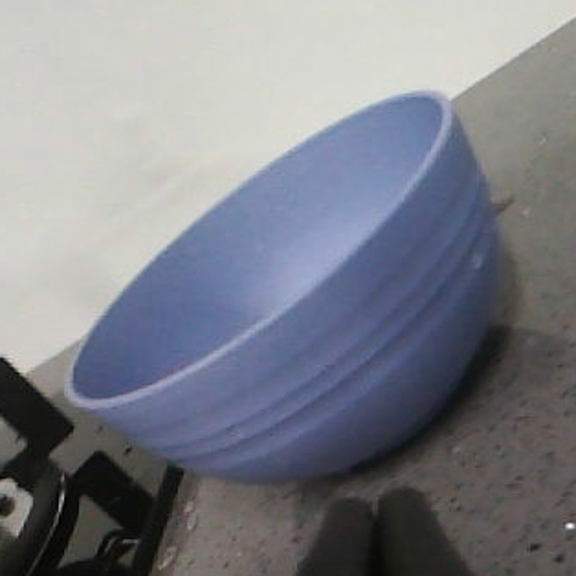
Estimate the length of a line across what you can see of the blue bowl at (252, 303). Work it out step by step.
Physical span ≈ 12.4 cm
Edges: (93, 413), (468, 145)
Apparent span = √((468 − 93)² + (413 − 145)²) = 461 px
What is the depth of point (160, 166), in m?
0.594
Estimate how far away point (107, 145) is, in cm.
58.7
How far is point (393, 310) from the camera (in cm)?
22.3
